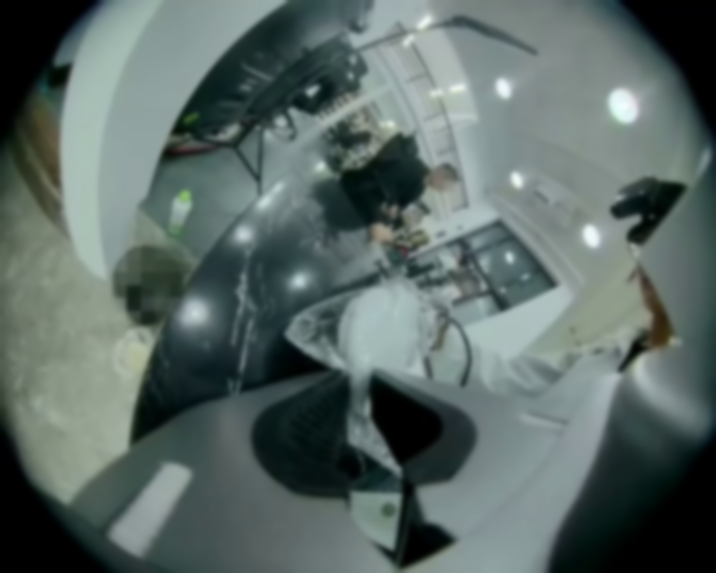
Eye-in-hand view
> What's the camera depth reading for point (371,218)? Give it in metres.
1.31
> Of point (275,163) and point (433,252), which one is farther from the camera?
point (433,252)
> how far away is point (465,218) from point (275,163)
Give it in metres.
6.97
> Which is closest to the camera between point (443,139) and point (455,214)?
point (443,139)
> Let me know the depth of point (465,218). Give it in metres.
5.76
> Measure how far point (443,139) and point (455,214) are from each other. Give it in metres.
2.97
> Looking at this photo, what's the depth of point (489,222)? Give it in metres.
5.28
